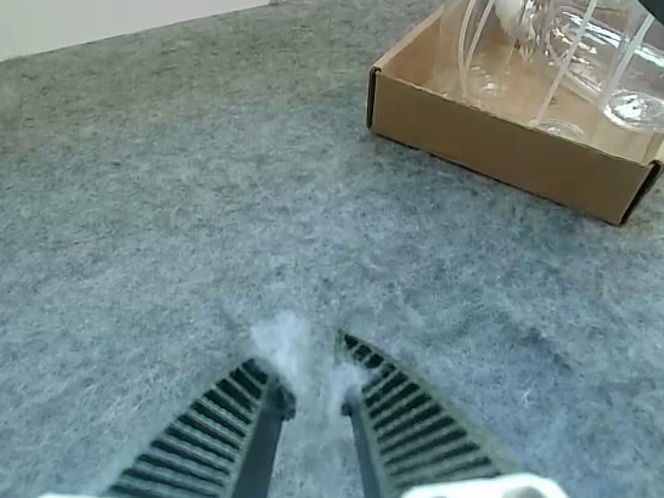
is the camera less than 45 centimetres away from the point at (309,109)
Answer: yes
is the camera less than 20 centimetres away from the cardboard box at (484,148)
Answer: no
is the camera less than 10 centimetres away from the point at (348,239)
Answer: no
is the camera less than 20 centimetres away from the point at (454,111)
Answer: no
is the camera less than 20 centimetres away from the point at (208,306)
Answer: no
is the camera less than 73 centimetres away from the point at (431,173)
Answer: yes
